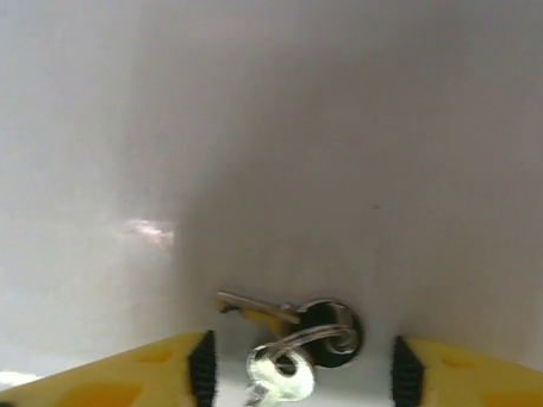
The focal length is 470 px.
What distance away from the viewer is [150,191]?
8.9cm

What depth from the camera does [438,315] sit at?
87 mm

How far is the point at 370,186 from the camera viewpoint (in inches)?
3.17

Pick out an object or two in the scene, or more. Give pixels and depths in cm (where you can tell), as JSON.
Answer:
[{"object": "ring", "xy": [293, 343]}, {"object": "white table", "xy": [303, 85], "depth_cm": 7.7}]

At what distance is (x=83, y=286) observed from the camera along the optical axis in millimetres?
100

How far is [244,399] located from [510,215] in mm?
66

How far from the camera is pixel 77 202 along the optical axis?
93 mm

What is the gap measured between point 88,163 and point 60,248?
0.020m

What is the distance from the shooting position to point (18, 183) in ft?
0.310

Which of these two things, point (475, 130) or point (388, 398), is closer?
point (475, 130)

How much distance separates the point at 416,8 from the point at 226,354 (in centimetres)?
7.5

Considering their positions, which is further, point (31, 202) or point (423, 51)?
point (31, 202)

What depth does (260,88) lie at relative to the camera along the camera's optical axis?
0.078 meters

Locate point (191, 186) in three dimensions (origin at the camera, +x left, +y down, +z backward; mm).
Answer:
(15, -3, -87)

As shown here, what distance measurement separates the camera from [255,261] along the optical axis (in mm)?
90

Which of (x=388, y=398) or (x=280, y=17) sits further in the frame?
(x=388, y=398)

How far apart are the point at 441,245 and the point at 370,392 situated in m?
0.035

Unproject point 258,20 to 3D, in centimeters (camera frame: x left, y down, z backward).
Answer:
(0.2, -2.9, -7.5)
